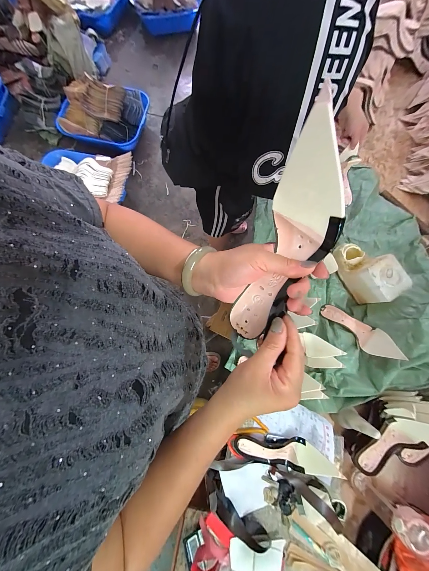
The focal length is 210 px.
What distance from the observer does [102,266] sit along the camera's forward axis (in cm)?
18.7

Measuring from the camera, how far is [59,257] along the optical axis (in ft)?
0.536

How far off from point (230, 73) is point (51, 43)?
2.054m

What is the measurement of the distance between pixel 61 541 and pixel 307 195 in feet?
1.057

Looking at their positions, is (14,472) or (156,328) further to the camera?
(156,328)

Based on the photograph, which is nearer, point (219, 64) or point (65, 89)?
point (219, 64)

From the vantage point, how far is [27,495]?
0.384ft

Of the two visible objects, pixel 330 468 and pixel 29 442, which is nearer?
pixel 29 442

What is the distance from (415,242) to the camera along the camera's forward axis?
70.9cm

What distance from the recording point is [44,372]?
0.140 meters

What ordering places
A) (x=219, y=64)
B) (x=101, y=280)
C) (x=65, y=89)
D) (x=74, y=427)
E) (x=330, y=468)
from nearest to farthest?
(x=74, y=427) → (x=101, y=280) → (x=219, y=64) → (x=330, y=468) → (x=65, y=89)

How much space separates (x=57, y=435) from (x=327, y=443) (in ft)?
2.127

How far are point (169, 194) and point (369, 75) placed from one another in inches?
48.75

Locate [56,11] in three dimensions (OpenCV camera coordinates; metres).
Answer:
(-1.202, -2.093, 1.575)

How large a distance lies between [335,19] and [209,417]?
501mm

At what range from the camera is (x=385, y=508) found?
0.518 metres

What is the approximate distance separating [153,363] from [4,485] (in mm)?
120

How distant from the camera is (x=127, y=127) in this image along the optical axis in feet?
4.944

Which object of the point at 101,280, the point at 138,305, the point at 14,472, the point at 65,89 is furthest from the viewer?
the point at 65,89

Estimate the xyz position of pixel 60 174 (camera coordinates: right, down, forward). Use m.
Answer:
(-0.195, -0.141, 0.263)

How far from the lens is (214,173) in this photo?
0.607 meters

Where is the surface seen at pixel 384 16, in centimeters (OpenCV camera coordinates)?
(57.7, -91.3, 70.2)

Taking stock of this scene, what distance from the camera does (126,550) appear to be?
0.225 meters
